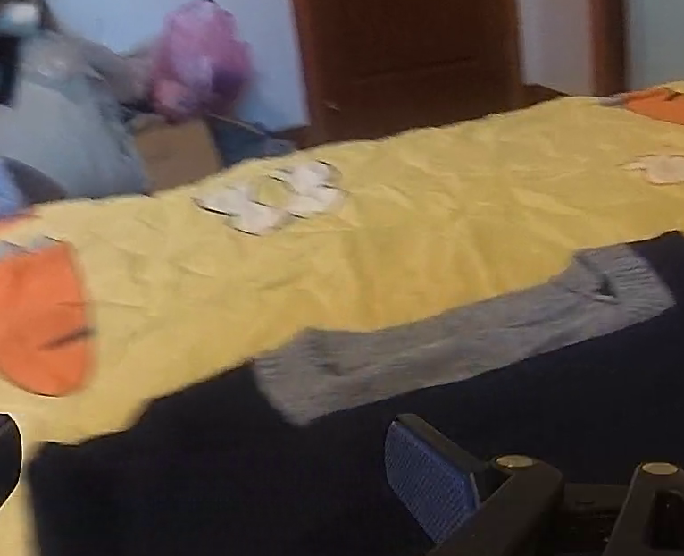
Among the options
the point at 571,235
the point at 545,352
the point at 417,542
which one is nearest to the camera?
the point at 417,542

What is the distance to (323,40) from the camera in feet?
6.956

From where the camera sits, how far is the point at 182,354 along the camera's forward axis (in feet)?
0.991

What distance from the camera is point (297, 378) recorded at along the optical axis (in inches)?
11.06

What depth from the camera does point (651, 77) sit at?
122.6cm

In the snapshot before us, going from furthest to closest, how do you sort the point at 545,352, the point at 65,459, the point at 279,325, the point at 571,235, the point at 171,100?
1. the point at 171,100
2. the point at 571,235
3. the point at 279,325
4. the point at 545,352
5. the point at 65,459

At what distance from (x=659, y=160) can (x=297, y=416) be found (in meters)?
0.355

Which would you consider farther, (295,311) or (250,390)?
(295,311)

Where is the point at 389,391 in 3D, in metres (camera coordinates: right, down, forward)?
(0.020, 0.046, 0.269)

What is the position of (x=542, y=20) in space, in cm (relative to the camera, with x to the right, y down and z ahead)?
(78.0, -93.1, 228.5)

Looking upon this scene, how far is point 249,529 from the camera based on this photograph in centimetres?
21.0

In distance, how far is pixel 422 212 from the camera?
1.342ft

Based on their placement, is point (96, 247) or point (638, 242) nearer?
point (638, 242)

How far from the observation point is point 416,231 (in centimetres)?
38.5

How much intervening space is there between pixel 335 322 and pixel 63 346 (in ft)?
0.440

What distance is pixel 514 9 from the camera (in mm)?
2348

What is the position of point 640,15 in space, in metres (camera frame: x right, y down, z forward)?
(0.632, -0.513, 1.193)

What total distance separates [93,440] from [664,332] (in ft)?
0.797

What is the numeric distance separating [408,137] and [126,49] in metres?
1.679

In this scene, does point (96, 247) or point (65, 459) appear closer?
point (65, 459)

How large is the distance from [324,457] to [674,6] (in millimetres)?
1235

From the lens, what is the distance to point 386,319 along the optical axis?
0.320m

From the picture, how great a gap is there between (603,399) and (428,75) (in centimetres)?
222.8
